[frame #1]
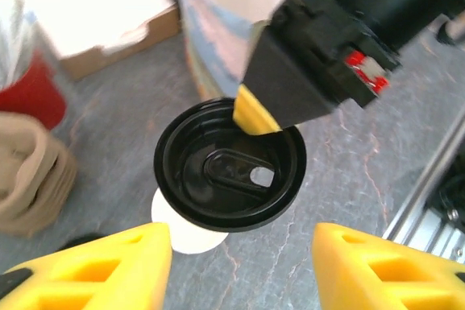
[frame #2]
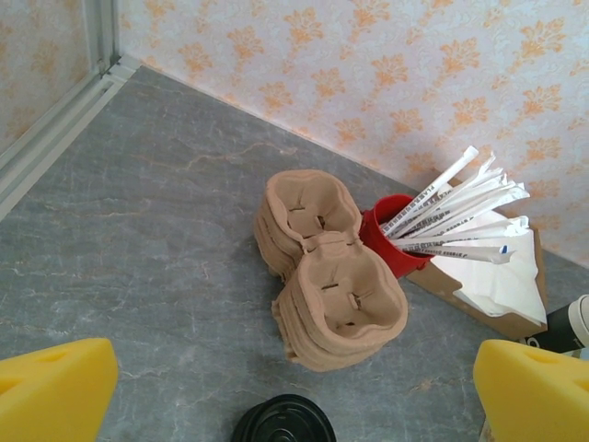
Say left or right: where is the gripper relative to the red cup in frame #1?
Right.

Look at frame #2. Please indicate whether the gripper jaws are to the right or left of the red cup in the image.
Left.

